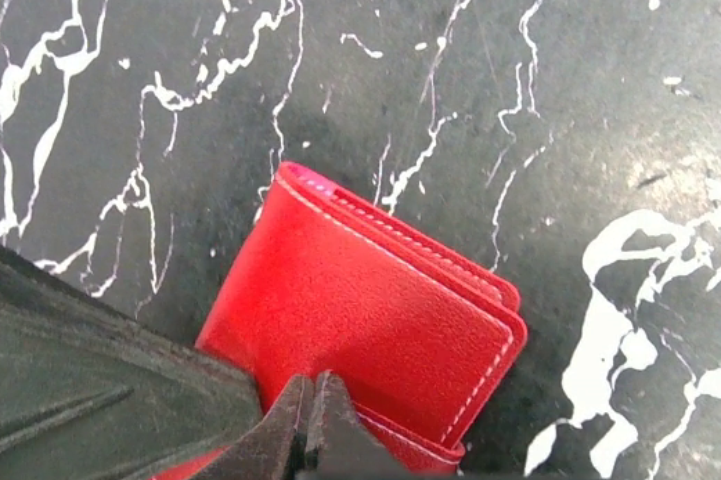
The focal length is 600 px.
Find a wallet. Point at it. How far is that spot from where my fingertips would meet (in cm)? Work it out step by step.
Where the fingertips would meet: pixel (313, 390), depth ≈ 14.9 cm
Wallet: pixel (350, 299), depth ≈ 14.6 cm
Ahead = object depth − fingertip depth = 14.6 − 14.9 = -0.3 cm
Right of the fingertips ≈ 0.9 cm
Down from the fingertips ≈ -2.2 cm
Distance = √(ahead² + right² + down²) = √((-0.3)² + 0.9² + (-2.2)²) = 2.4 cm
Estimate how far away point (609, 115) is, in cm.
13.5
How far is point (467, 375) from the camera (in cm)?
13.8
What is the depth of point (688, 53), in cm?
12.8
